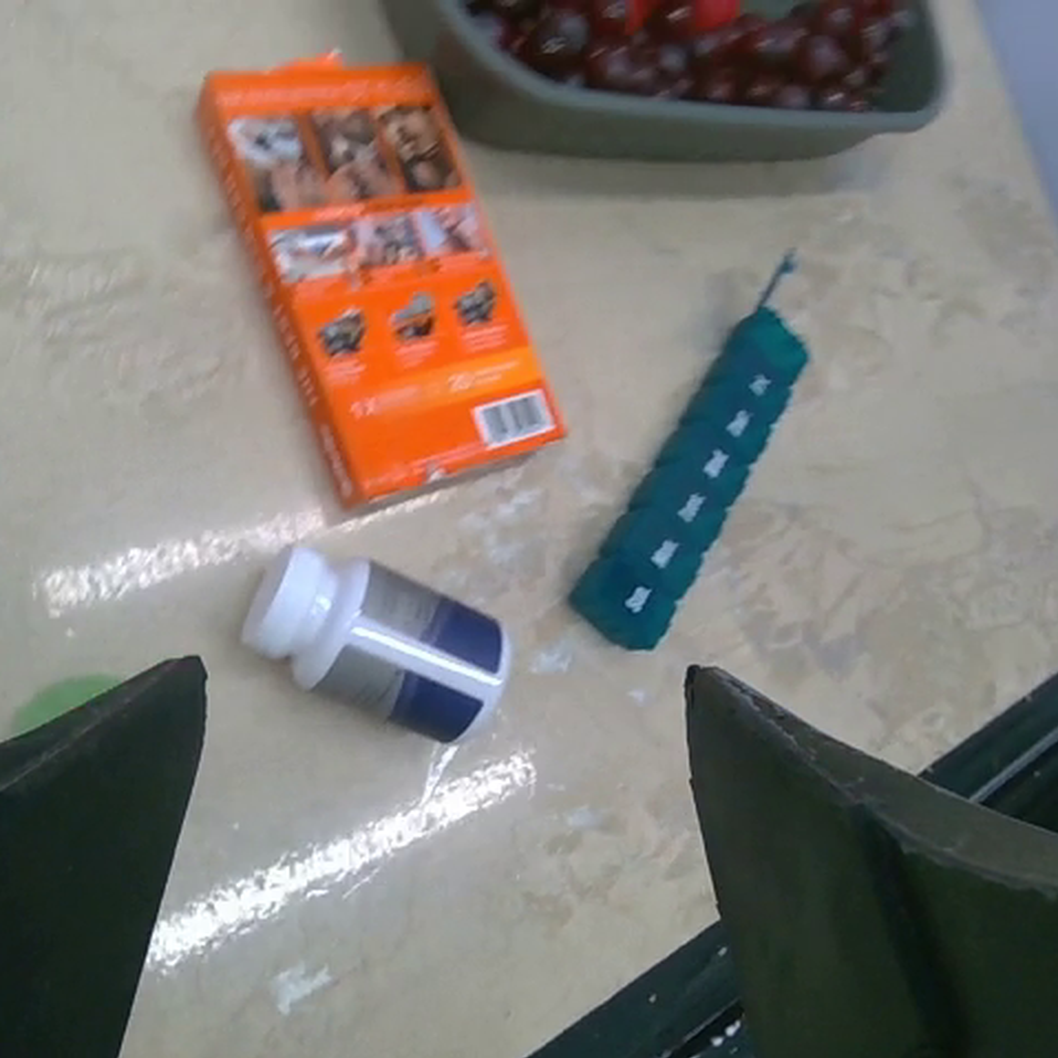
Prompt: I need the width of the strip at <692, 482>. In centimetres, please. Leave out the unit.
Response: 4.2

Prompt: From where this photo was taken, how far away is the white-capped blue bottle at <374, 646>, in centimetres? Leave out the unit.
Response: 28.6

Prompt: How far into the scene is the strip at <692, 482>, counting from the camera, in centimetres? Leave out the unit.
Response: 40.0

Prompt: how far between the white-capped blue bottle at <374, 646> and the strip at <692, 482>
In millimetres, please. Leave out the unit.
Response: 185

